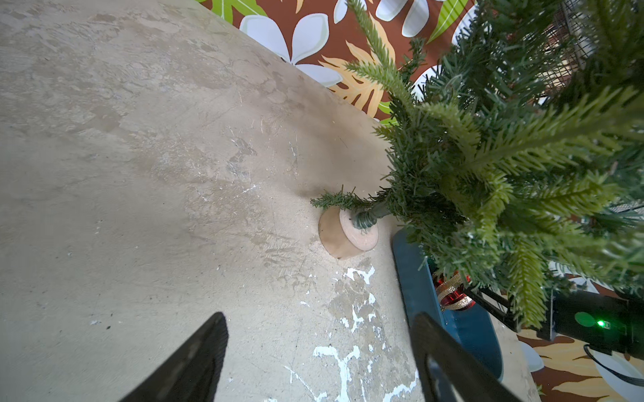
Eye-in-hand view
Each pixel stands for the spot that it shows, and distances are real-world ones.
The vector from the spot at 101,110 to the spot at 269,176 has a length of 18 cm.
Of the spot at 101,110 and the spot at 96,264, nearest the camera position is the spot at 96,264.
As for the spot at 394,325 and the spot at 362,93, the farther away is the spot at 362,93.
